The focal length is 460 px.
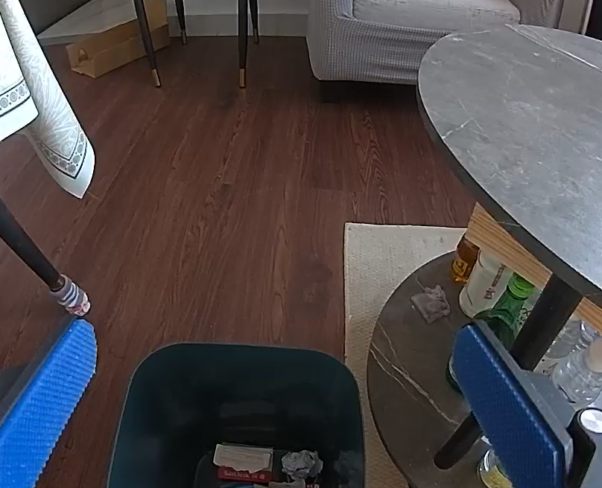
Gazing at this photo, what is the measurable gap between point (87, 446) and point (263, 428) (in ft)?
0.949

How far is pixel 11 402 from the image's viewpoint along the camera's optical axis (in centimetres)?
7.4

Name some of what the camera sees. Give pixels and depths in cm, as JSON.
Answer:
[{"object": "dark green bin", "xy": [234, 451], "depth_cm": 58.2}]

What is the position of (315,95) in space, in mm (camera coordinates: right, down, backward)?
(48, -461, -1374)

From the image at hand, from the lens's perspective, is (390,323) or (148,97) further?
(148,97)

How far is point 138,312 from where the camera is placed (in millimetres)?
805

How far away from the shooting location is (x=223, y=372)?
481mm

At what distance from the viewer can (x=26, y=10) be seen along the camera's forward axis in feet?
5.884

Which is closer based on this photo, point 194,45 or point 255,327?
point 255,327

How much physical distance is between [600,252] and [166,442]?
19.30 inches

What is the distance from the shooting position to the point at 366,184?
1068 millimetres

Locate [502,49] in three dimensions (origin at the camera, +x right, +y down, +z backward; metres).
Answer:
(0.211, -0.193, -0.408)

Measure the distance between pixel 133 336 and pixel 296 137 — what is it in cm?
69.6

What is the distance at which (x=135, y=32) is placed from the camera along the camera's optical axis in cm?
162.2

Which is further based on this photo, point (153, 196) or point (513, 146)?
point (153, 196)

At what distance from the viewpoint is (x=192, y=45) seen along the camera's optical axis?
1674mm

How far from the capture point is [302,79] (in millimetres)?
1446

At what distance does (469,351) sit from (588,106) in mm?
342
